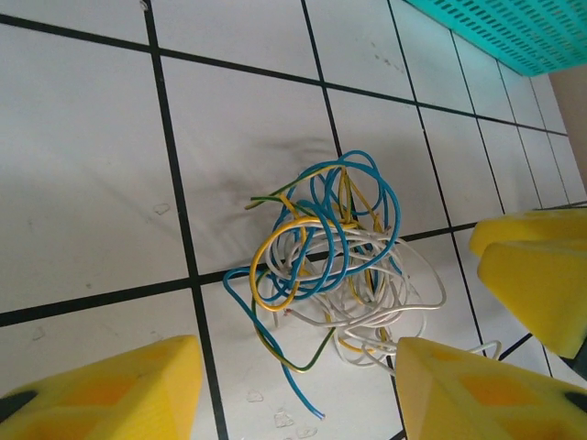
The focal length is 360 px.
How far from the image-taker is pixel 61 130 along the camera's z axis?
0.126 meters

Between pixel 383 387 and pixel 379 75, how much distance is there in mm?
202

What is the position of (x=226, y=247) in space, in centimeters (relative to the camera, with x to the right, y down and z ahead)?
(-2.8, 1.1, 15.4)

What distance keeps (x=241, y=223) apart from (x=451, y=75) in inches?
10.73

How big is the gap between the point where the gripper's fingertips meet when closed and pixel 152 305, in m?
0.064

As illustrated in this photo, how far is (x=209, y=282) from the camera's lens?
14.6cm

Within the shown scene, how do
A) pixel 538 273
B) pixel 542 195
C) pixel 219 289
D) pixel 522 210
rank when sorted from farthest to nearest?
pixel 542 195 → pixel 522 210 → pixel 219 289 → pixel 538 273

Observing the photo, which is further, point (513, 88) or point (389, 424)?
point (513, 88)

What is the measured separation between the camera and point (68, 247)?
0.119 metres

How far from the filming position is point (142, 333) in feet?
0.416

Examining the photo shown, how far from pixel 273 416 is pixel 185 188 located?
0.101m

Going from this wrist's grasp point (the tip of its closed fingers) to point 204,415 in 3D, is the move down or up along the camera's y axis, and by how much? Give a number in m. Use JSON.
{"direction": "down", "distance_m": 0.037}

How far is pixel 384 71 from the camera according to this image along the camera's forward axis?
10.27 inches

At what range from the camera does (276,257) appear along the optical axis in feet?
0.515

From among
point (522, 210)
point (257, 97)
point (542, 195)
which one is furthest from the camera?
point (542, 195)

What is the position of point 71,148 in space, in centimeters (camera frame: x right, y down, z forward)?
(-7.8, -2.6, 12.6)

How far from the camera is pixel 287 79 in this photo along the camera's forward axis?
20.0cm

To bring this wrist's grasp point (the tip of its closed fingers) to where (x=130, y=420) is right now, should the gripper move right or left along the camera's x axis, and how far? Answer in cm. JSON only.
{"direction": "left", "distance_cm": 2.7}

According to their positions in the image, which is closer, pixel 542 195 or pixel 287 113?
pixel 287 113

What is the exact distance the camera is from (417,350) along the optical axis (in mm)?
81

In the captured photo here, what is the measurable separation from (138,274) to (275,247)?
0.186 feet

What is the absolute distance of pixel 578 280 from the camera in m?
0.104

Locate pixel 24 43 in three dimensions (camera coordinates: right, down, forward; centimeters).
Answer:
(-9.3, -6.2, 12.5)

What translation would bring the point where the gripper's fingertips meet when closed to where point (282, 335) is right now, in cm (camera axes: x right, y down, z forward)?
(-0.6, 1.6, 6.7)

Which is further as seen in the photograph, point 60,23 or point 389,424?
point 389,424

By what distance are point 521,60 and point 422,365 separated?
0.455 m

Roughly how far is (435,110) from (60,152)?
0.881ft
